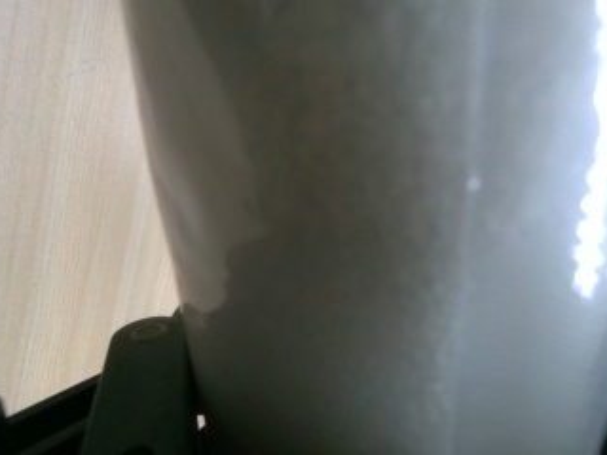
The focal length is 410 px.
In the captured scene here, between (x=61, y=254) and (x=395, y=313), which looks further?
(x=61, y=254)

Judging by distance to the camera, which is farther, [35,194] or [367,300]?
[35,194]

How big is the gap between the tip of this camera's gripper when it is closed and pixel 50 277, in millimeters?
167

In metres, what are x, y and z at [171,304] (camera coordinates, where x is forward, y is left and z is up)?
(0.305, 0.095, -0.056)

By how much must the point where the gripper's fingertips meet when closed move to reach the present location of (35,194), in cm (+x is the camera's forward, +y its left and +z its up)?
(7.5, 13.3, 2.1)

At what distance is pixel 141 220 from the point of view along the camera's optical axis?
25.1 centimetres

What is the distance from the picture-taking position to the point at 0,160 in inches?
6.67

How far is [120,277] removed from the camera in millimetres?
249

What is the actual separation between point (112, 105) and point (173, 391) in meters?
0.184

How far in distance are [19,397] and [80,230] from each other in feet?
0.280

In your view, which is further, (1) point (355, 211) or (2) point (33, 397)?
(2) point (33, 397)

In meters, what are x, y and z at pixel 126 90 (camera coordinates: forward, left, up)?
(0.214, 0.089, 0.070)

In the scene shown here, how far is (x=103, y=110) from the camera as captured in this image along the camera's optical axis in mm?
205

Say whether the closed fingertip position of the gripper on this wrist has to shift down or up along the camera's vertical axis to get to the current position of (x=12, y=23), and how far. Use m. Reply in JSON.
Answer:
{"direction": "up", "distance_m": 0.082}

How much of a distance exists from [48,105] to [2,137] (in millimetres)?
23

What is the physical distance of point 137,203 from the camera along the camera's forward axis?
0.244 m

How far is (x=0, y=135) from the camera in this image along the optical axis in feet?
0.547

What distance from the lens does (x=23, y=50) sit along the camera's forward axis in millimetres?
165

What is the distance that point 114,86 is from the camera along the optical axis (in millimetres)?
207

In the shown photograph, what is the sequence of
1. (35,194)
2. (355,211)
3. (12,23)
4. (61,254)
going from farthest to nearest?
(61,254) → (35,194) → (12,23) → (355,211)

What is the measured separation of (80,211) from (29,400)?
9.9 centimetres

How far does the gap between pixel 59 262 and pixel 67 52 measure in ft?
0.318

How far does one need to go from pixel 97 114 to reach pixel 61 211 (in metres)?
0.049

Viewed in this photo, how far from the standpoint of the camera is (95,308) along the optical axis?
9.37 inches

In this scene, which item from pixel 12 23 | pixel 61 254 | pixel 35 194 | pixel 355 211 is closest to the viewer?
pixel 355 211

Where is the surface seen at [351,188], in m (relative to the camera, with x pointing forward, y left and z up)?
(0.053, -0.006, 0.005)

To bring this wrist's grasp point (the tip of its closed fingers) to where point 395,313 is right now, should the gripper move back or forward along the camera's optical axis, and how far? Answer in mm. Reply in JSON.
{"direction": "back", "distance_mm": 57}
